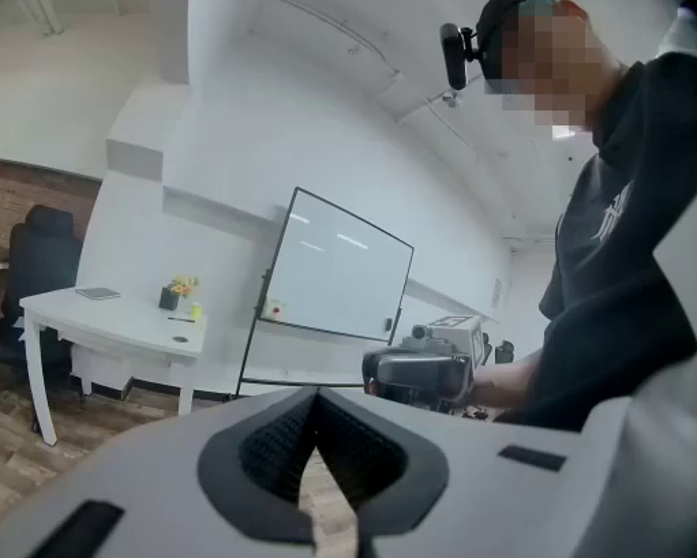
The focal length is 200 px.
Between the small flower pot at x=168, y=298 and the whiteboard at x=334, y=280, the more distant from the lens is the whiteboard.
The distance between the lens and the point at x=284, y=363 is 155cm.
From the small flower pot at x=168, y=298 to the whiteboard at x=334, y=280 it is 105cm.
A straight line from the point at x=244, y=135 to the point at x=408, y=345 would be 158cm long.
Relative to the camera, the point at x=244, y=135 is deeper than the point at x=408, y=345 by 86cm.
